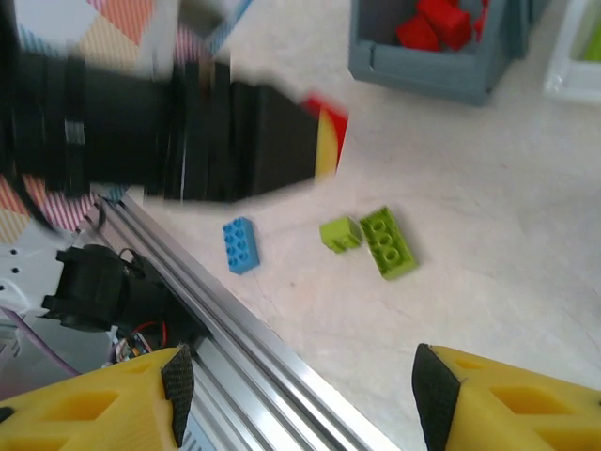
right or left: where does the small lime green studded brick near [341, 234] have to go to get to the blue lego near [238, 232]?
Left
With the gripper camera view in mind, would the blue lego near [238, 232] be wider than 3.4 inches?
No
